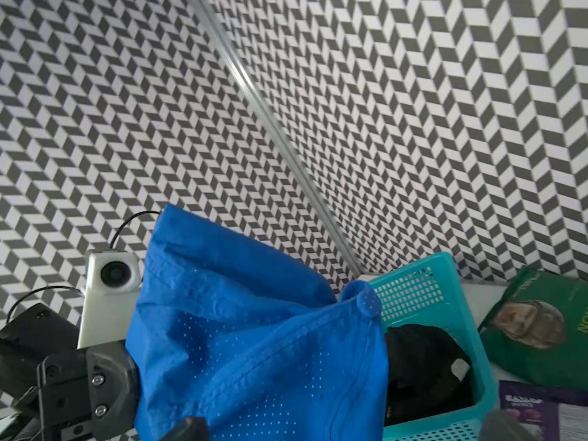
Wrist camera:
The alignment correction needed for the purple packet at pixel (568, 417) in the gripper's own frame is 0.287 m right and 0.225 m down.
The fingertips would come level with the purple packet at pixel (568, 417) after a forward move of 0.167 m.
